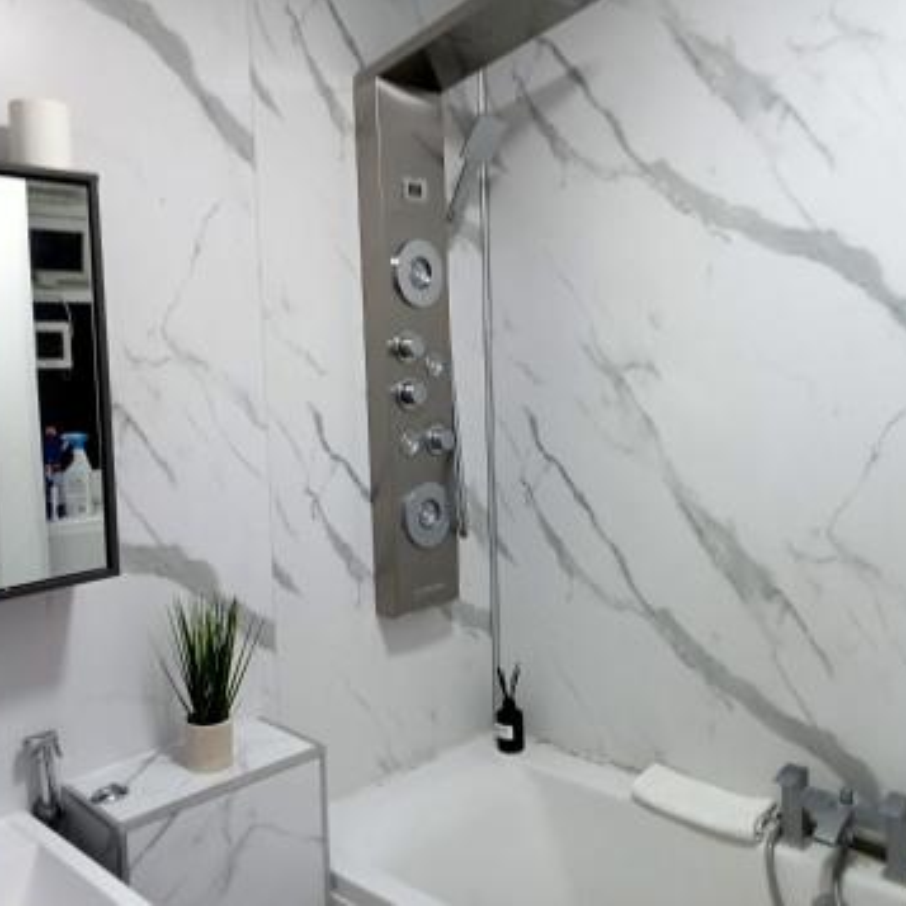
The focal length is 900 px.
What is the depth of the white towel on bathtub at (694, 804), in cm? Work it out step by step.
Edge pixels: (631, 783), (767, 825)
Real size ≈ 30.0 cm
Size in the image = √((767 − 631)² + (825 − 783)²) = 142 px
Depth = focal length × real size ÷ size in the image = 900 × 30.0 ÷ 142 = 190.1 cm
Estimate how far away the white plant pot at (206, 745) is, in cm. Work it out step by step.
Edge pixels: (179, 746), (235, 746)
Real size ≈ 9.9 cm
Size in the image = 235 − 179 = 56 px
Depth = focal length × real size ÷ size in the image = 900 × 9.9 ÷ 56 = 159.1 cm
